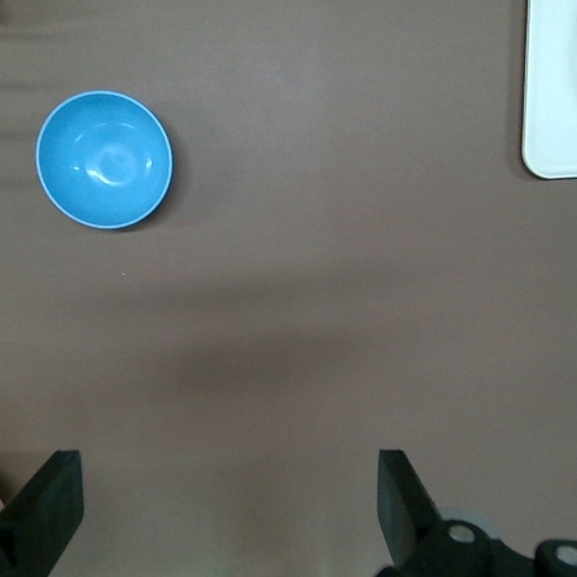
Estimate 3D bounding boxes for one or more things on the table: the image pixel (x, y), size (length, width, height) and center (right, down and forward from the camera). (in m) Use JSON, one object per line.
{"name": "blue bowl", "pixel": [104, 158], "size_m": [0.134, 0.130, 0.040], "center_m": [-0.188, -0.133, 0.515]}

